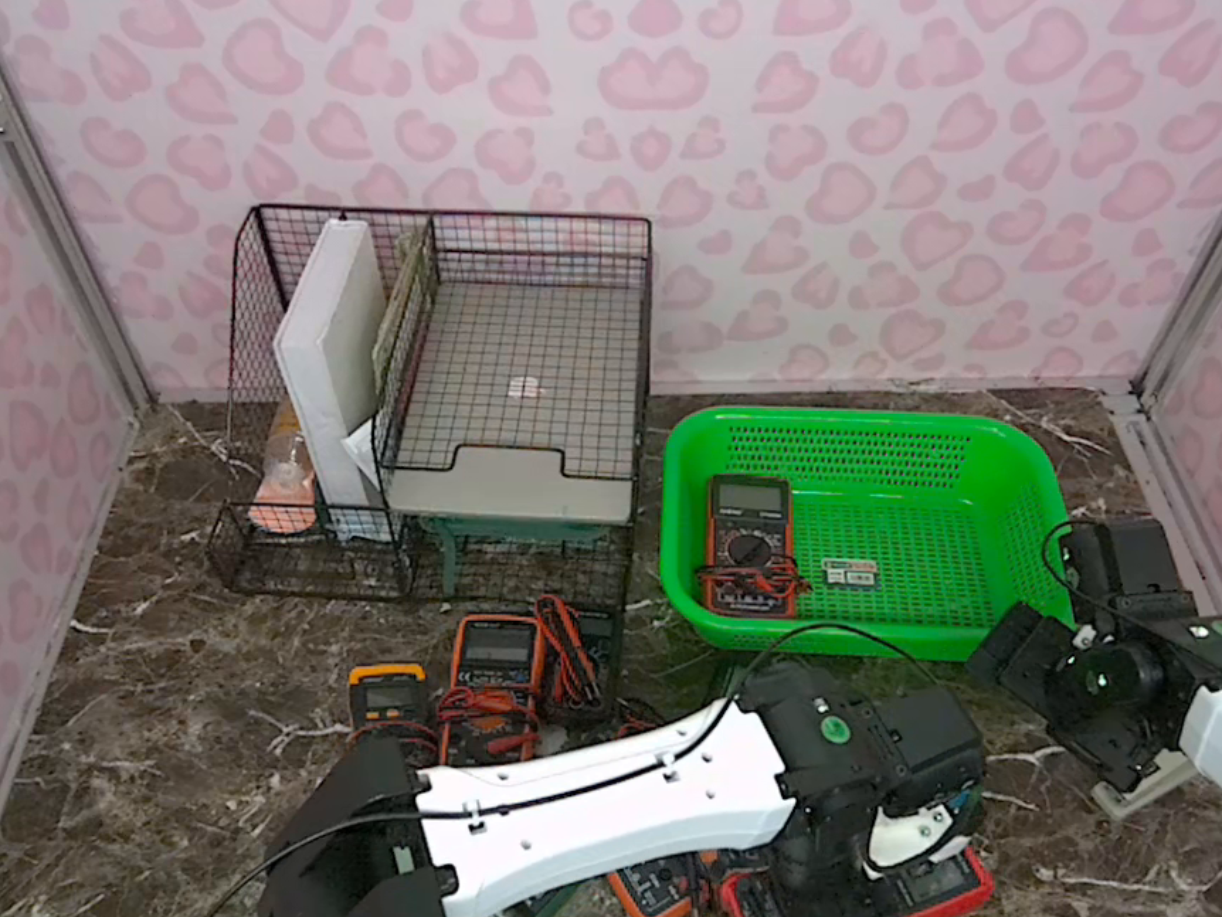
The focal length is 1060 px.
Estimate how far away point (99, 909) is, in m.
0.867
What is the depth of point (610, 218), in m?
1.060
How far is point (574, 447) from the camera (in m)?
0.901
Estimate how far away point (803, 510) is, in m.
1.114
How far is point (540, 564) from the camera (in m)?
1.081
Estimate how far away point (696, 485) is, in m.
1.098
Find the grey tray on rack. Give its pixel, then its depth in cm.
(502, 384), 108.1 cm
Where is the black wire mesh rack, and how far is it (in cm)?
(425, 403), 106.4 cm
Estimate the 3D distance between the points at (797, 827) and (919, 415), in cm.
77.6
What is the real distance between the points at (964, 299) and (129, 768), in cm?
97.7
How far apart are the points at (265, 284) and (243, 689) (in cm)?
42.0
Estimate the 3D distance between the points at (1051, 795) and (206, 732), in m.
0.755
